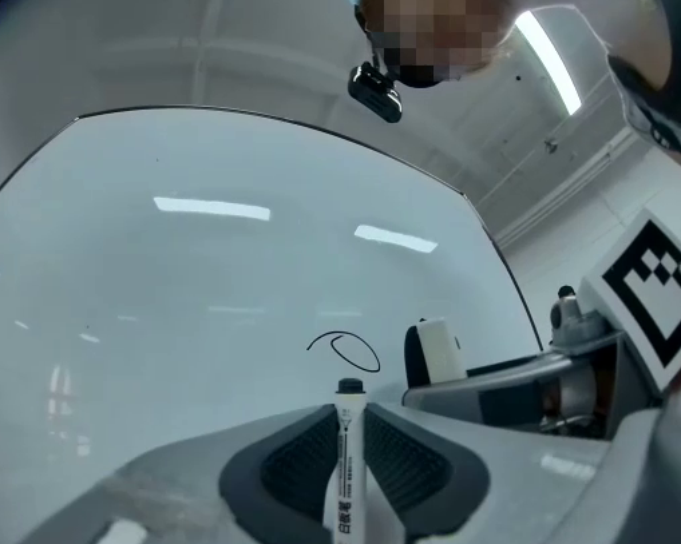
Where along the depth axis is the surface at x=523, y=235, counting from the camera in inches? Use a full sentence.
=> The surface at x=523, y=235 lies at roughly 90.2 inches from the camera.
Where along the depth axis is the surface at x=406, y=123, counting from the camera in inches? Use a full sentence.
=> The surface at x=406, y=123 lies at roughly 73.3 inches from the camera.
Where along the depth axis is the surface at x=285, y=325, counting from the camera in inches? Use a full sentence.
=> The surface at x=285, y=325 lies at roughly 6.7 inches from the camera.
